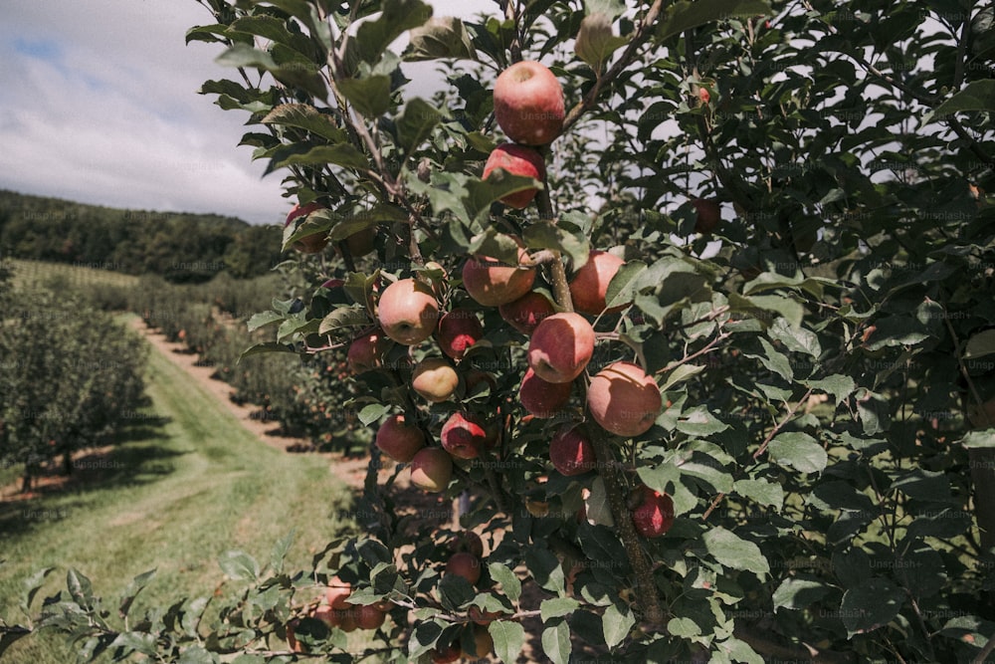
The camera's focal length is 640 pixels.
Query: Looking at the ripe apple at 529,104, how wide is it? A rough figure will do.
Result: around 7 cm
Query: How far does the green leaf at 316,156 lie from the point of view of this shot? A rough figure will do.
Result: around 57 cm
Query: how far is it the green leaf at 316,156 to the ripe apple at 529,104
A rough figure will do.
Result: around 21 cm
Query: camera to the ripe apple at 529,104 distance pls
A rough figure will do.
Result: around 61 cm
